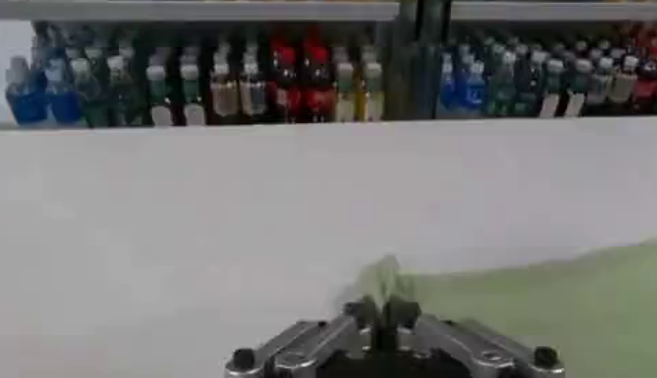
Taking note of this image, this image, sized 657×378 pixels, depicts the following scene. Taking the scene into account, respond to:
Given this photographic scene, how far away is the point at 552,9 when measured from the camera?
1.05 meters

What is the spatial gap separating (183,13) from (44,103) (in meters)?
0.39

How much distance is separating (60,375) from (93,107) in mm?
999

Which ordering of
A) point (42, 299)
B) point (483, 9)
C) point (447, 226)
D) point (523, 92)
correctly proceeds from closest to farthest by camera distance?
1. point (42, 299)
2. point (447, 226)
3. point (483, 9)
4. point (523, 92)

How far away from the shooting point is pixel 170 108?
1.10 metres

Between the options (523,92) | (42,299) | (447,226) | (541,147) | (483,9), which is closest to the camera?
(42,299)

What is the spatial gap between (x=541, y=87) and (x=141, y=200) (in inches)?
44.99

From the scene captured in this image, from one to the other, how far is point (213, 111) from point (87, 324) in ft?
3.13

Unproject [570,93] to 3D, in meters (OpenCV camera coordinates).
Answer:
(0.651, -0.256, 1.192)

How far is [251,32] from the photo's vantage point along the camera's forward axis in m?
1.21

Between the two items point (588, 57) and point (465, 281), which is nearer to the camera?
point (465, 281)

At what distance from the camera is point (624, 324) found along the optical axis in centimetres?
22.0

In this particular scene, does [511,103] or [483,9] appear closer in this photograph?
[483,9]

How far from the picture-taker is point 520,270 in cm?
25.0

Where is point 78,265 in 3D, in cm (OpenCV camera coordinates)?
(-13.4, 4.1, 25.0)

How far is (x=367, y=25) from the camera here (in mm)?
1237

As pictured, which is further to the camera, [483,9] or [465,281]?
[483,9]

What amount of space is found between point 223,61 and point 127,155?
81.4cm

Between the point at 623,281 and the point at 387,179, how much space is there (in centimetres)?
15.7

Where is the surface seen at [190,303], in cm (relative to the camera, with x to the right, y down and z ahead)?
(-6.8, 5.7, 22.9)

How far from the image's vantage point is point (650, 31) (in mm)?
1291

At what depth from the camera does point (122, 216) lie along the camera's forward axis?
28.3 centimetres

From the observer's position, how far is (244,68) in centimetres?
108.4
